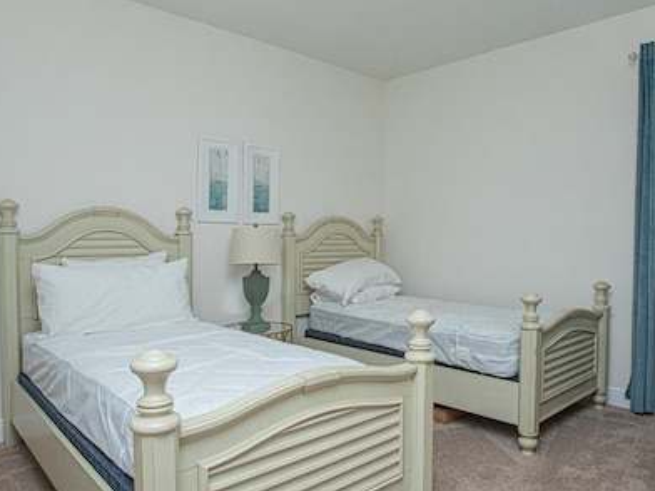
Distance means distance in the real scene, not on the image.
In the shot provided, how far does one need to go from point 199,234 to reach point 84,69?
1.16m

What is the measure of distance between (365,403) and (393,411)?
0.55 ft

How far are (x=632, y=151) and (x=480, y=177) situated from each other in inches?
41.1

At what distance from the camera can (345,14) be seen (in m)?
3.27

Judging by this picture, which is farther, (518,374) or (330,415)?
(518,374)

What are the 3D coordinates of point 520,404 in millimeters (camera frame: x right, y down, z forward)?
(989, 818, 2613)

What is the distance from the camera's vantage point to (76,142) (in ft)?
9.64

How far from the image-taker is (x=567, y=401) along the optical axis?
9.55 ft

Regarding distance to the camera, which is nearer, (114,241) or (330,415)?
(330,415)

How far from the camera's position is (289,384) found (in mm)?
1504

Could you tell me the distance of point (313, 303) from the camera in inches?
151

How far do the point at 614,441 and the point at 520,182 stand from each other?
181 cm

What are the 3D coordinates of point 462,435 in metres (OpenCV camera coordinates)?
(0.75, 1.06, 2.84)

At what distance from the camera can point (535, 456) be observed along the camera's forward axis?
8.37 ft

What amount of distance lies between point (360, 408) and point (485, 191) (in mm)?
2631

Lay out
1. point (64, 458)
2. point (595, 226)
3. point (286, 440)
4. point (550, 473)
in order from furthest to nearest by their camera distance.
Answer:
point (595, 226)
point (550, 473)
point (64, 458)
point (286, 440)

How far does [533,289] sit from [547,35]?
1.75 metres

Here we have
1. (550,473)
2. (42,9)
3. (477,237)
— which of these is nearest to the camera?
(550,473)

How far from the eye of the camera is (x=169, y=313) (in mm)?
2818

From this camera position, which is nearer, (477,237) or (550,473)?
(550,473)

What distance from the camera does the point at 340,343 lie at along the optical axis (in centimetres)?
354

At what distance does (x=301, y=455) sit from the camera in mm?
1555

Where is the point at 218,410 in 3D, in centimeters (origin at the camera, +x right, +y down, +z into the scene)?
(-29, 44, 138)
